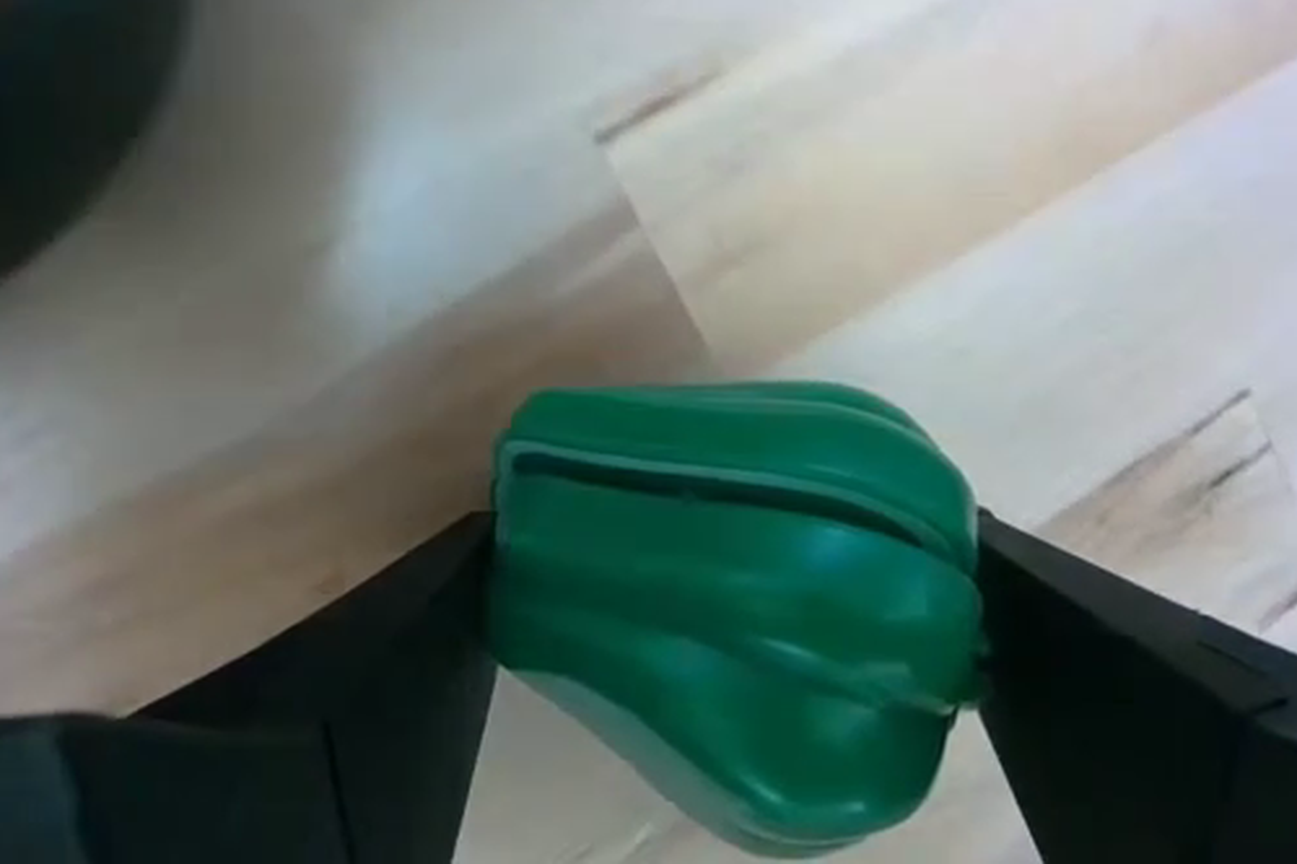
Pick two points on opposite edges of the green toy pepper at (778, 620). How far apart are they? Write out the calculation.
Physical size ≈ 5.0 cm
Edges: (491, 620), (979, 620)
Apparent size = 979 − 491 = 488 px
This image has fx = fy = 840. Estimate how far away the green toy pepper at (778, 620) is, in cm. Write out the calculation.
Distance from the camera = focal length × physical size / apparent size = 840 × 5.0 / 488 = 8.6 cm
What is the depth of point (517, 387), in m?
0.11
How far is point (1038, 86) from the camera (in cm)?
12.6
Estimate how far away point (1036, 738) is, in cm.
8.3
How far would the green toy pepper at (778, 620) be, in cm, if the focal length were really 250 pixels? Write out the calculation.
Distance from the camera = focal length × physical size / apparent size = 250 × 5.0 / 488 = 2.6 cm
